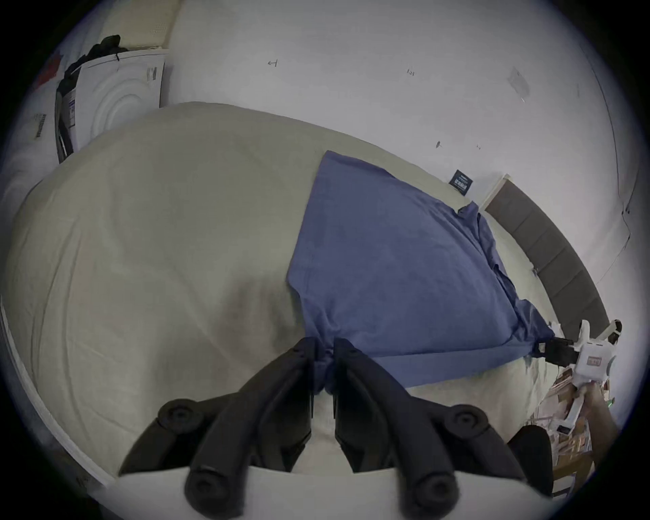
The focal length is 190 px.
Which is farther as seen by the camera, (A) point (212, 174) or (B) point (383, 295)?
(A) point (212, 174)

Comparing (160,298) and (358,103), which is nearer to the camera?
(160,298)

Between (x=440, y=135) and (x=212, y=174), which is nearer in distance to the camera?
(x=212, y=174)

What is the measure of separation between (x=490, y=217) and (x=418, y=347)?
1.229m

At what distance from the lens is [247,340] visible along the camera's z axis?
124 millimetres

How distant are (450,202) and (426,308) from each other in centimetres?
60.3

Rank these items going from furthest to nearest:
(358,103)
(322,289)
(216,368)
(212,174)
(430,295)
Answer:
1. (358,103)
2. (212,174)
3. (430,295)
4. (322,289)
5. (216,368)

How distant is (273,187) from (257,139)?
221mm

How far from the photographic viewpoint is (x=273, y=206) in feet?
0.742

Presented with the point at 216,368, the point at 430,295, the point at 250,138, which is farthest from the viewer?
the point at 250,138

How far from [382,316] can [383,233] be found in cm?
12.3

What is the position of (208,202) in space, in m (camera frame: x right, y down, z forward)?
(-0.140, -0.069, 0.194)

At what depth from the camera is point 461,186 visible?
1005mm

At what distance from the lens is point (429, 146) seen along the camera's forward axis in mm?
853

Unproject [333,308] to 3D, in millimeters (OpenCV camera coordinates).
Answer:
(7, 41, 161)

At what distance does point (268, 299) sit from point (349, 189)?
0.226 m

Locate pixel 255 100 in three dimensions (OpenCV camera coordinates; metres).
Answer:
(-0.353, -0.806, 0.697)

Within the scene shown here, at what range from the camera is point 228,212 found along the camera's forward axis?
195 millimetres

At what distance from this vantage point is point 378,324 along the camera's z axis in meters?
0.164

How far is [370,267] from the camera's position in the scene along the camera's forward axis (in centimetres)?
20.4

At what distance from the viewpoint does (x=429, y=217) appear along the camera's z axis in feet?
1.150

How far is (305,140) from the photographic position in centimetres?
46.4

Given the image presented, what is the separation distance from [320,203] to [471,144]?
47.66 inches
